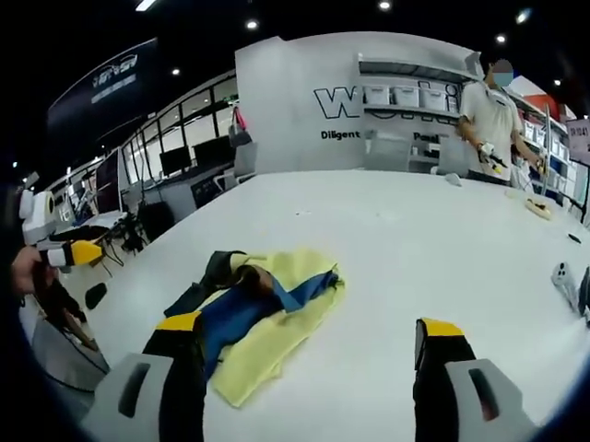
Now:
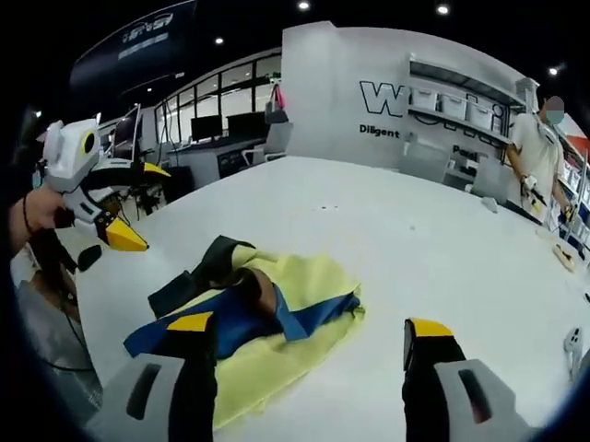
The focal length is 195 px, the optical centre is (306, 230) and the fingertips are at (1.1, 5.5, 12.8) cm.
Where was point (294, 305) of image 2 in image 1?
[287, 287]
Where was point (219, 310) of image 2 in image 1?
[229, 303]
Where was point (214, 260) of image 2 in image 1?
[216, 268]
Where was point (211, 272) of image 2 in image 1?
[215, 278]
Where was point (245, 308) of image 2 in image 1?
[249, 297]
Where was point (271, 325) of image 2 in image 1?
[273, 304]
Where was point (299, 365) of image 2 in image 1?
[300, 331]
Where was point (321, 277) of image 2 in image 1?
[303, 263]
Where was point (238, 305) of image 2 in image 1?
[243, 296]
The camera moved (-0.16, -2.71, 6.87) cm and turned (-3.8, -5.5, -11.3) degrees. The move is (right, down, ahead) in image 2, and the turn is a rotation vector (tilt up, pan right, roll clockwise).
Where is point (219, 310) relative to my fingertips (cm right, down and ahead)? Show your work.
In image 1: (229, 303)
Lens distortion: too large to triangulate
Depth by eye ≈ 19.5 cm
Right of the camera ≈ -9.9 cm
Down from the camera ≈ 9.2 cm
From the fingertips = (right, down, depth) − fingertips = (-9.9, 9.2, 19.5) − (1.1, 5.5, 12.8) = (-11.0, 3.7, 6.7) cm
Would the fingertips close on that exact spot? no
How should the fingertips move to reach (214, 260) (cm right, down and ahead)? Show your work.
In image 1: (216, 268)
Lens distortion: small
Without the rotation = (216, 268) rotated by (3.8, 5.5, 11.3) degrees = (234, 238)
Parallax in y = 238 − 260 = -22 px
Pixels from centre = 238 − 230 = 8 px
Depth = (focal length × move down − pixels from centre × move ahead) / parallax = (195 × (-2.71) − 8 × 6.87) / (-22) = (-528.45 − 54.96) / (-22) = -583.41 / (-22) = 26.5 cm
Right of the camera ≈ -13.7 cm
Down from the camera ≈ 4.4 cm
From the fingertips = (right, down, depth) − fingertips = (-13.7, 4.4, 26.5) − (1.1, 5.5, 12.8) = (-14.8, -1.1, 13.7) cm
Would the fingertips close on that exact spot? no
